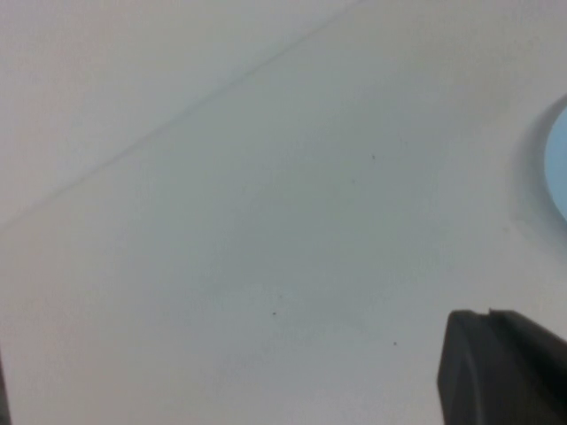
1. Less than 0.19 m from the camera: is that where the spot at pixel [479, 123] is? Answer yes or no.
no
2. Nearer to camera: the spot at pixel [140, 387], or the spot at pixel [166, 17]?
spot at pixel [140, 387]
3. depth of the spot at pixel [387, 19]
(Unit: metres) Leave out the unit.
0.550
4. Quick one: depth of the spot at pixel [348, 266]? (Unit: metres) Leave out the unit.
0.419
5. What depth would a depth sensor at the camera report for the spot at pixel [222, 228]? (Unit: metres) Leave out the unit.
0.483
6. Distance of the spot at pixel [286, 244] from the lens? (Unit: metres) Leave out the unit.
0.451
